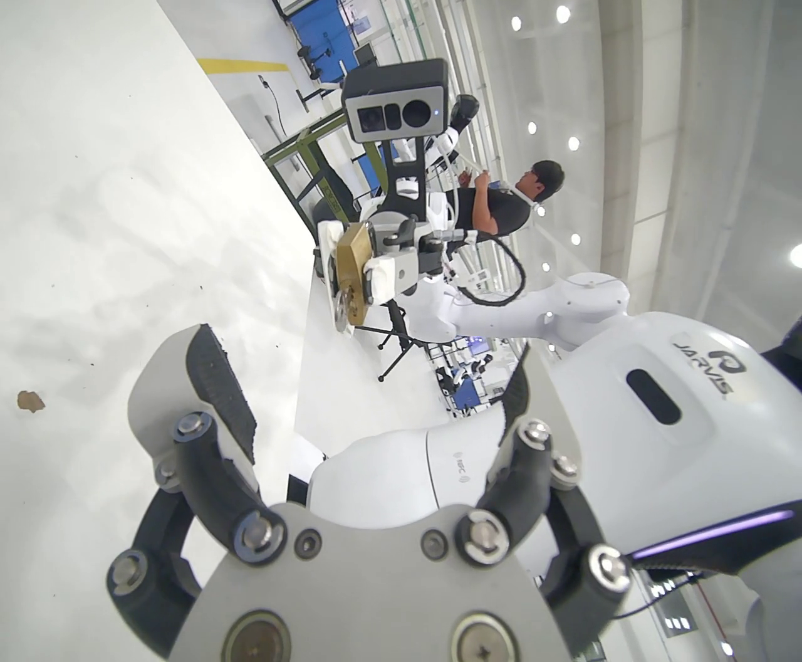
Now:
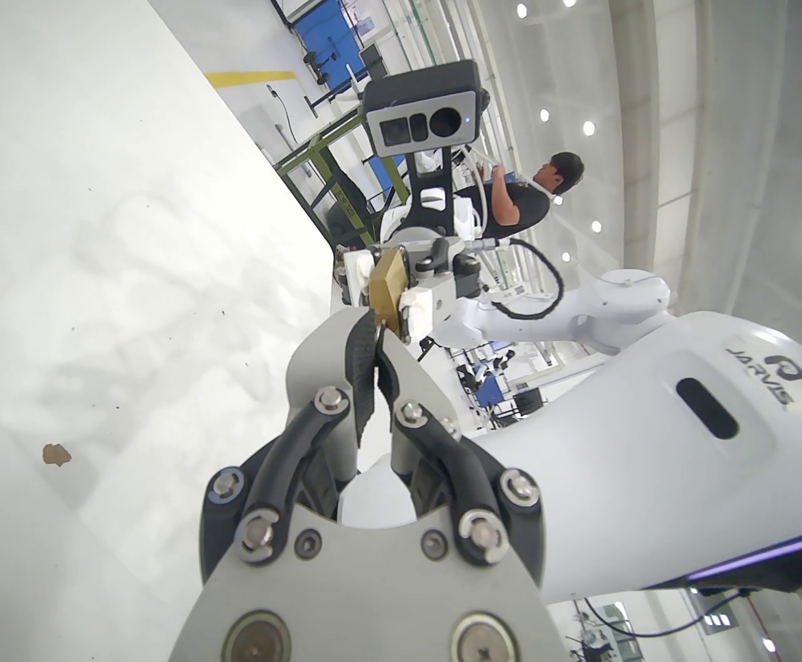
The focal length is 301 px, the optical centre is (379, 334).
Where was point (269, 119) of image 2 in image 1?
[258, 109]
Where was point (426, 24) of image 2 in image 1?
[422, 28]
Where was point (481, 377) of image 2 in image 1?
[459, 380]
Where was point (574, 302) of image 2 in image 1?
[542, 301]
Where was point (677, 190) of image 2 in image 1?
[653, 208]
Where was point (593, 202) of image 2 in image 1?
[574, 216]
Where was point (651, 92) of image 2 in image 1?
[634, 112]
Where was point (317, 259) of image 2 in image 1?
[298, 247]
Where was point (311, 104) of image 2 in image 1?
[302, 98]
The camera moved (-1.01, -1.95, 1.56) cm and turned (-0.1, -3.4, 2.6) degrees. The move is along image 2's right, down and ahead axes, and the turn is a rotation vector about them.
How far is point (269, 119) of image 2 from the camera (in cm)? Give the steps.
Match in image 1: (258, 109)
Lens distortion: too large to triangulate
Depth by eye ≈ 248.7 cm
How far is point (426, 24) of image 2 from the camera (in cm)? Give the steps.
Match in image 1: (422, 28)
Lens distortion: too large to triangulate
Depth by eye ≈ 436.2 cm
